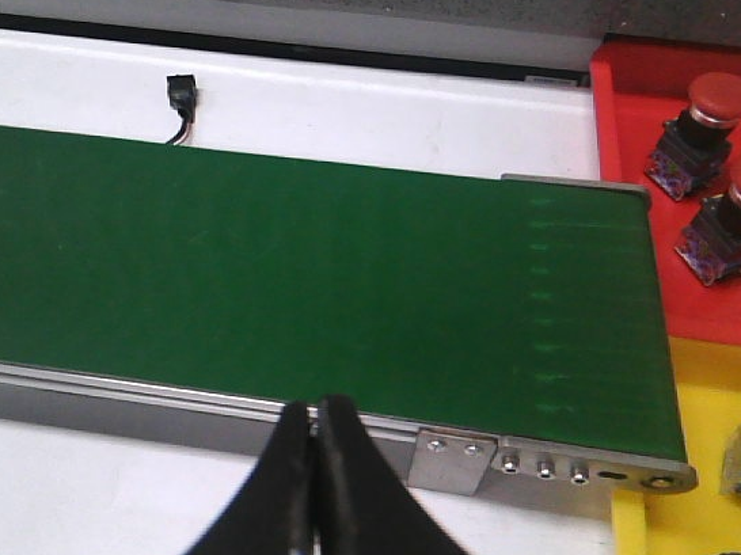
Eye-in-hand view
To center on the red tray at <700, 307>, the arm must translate right.
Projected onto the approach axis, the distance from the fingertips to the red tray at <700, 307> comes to 26.6 centimeters.
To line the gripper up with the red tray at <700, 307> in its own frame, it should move 22.2 centimeters to the right and 8.9 centimeters down.
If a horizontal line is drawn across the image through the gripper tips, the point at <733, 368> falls above it.
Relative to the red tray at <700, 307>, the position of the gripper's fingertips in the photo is lower.
